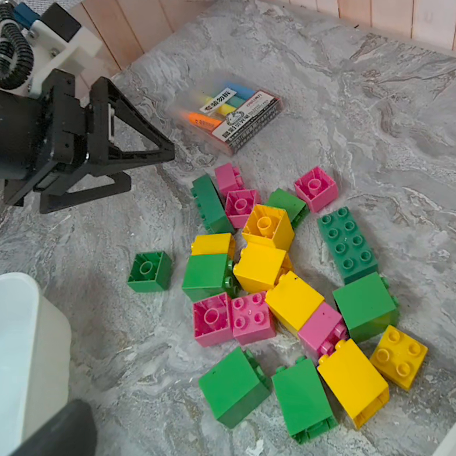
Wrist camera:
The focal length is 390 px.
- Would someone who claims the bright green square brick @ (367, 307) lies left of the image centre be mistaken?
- Yes.
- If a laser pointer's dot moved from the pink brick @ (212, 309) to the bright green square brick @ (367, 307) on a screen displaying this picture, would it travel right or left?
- Right.
